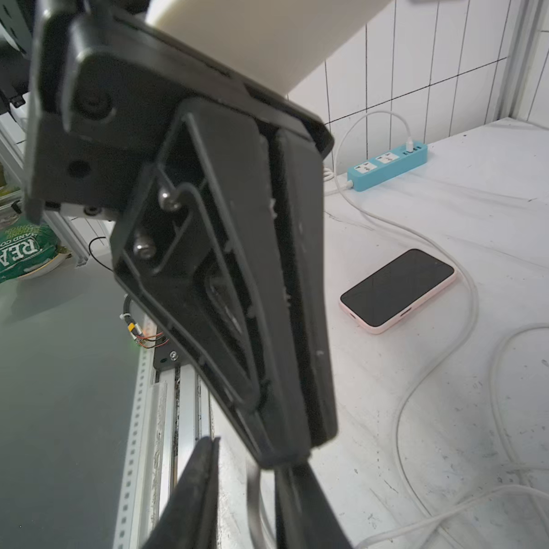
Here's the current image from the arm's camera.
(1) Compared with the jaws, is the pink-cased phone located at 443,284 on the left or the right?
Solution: right
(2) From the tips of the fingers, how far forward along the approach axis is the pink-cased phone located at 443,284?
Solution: approximately 30.2 centimetres
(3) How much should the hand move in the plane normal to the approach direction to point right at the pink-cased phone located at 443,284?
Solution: 25.6 centimetres right and 10.6 centimetres down
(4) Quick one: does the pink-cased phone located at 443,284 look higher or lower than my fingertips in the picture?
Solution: higher
